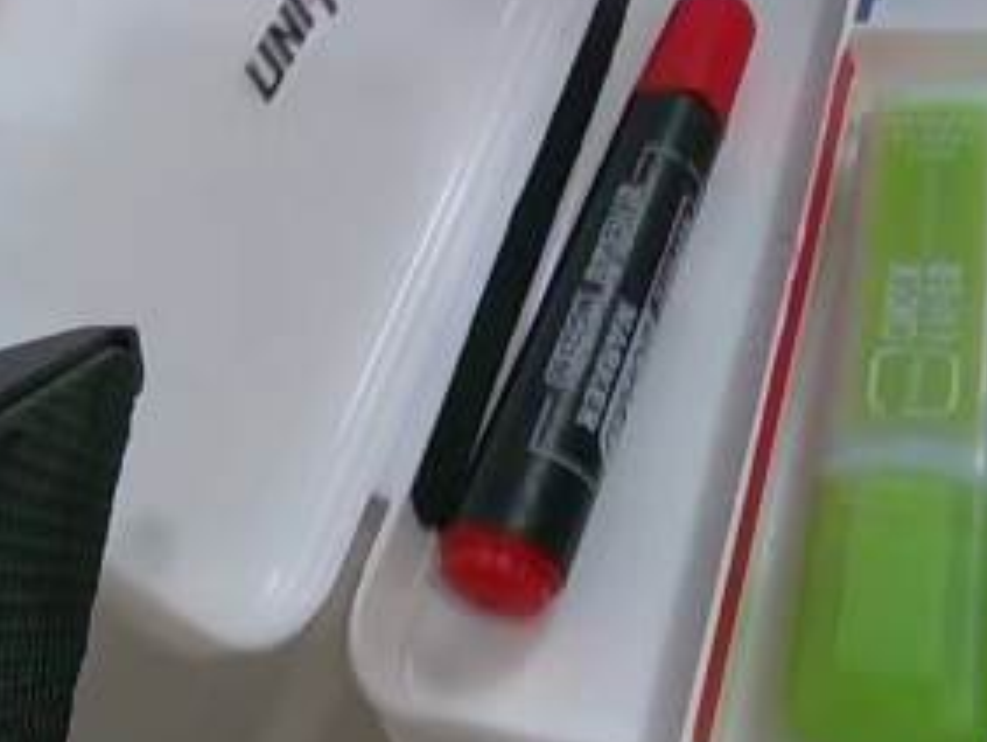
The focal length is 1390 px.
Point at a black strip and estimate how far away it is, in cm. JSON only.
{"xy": [442, 470], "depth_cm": 21.8}
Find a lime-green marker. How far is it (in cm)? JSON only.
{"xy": [918, 540], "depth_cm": 18.9}
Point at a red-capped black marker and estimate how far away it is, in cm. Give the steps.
Location: (561, 418)
Edge pixels: (555, 280), (656, 320)
Size in the image = sqrt((656 - 555)**2 + (320 - 280)**2) = 109 px
Physical size ~ 1.8 cm
Distance from the camera = focal length * physical size / size in the image = 1390 * 1.8 / 109 = 23.0 cm
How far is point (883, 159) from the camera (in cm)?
23.6
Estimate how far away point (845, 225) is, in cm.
23.6
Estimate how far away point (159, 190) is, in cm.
18.2
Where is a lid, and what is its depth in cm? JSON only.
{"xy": [218, 78], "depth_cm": 19.1}
